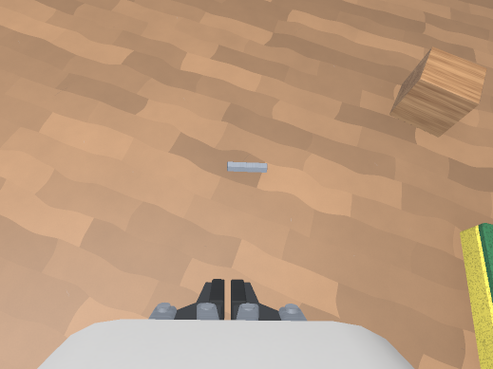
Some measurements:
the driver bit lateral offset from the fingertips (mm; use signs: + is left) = -17
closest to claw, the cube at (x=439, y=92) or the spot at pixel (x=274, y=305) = spot at pixel (x=274, y=305)
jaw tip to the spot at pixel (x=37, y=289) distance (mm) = 163
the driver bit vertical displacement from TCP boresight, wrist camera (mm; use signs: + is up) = +61
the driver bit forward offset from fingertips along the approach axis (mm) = 130
